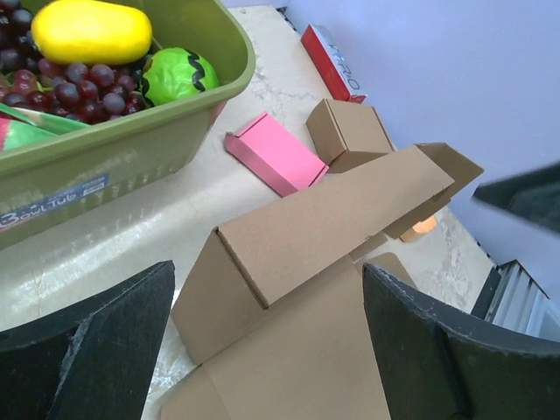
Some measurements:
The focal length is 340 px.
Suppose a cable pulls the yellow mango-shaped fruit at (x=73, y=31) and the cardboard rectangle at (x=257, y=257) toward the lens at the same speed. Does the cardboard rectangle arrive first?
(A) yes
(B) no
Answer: (A)
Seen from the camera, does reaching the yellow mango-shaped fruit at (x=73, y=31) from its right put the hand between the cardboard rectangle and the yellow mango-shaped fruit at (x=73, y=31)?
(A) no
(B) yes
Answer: (B)
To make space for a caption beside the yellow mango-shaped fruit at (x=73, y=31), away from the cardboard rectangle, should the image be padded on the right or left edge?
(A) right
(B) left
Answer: (B)
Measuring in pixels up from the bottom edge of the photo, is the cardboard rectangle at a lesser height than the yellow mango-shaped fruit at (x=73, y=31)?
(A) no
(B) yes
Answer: (B)
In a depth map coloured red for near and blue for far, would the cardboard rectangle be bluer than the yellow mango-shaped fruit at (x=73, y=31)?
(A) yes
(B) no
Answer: (B)
